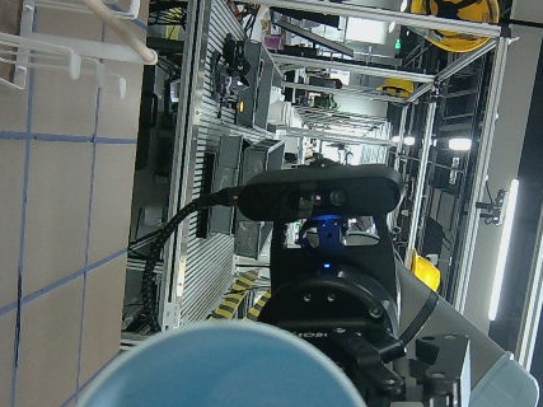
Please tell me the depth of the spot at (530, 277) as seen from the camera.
The depth of the spot at (530, 277) is 130.0 cm.
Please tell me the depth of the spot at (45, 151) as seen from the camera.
The depth of the spot at (45, 151) is 91.1 cm.
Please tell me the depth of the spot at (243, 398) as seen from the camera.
The depth of the spot at (243, 398) is 19.6 cm.
